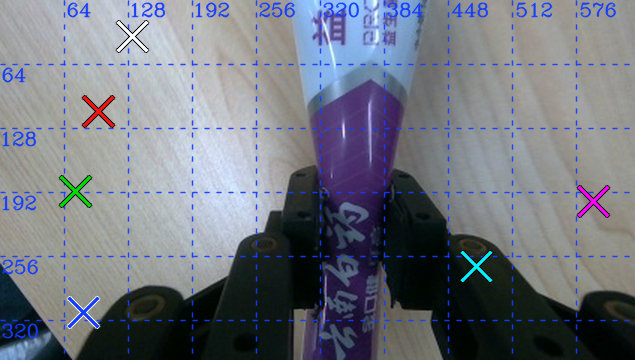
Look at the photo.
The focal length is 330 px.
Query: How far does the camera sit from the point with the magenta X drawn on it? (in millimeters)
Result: 146
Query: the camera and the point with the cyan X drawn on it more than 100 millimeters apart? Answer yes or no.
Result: No
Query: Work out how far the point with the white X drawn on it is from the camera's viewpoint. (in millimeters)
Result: 127
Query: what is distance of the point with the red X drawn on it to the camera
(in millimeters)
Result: 130
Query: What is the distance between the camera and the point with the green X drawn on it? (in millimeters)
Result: 135
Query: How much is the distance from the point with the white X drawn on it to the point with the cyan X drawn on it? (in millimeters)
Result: 142
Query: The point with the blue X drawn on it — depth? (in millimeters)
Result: 144
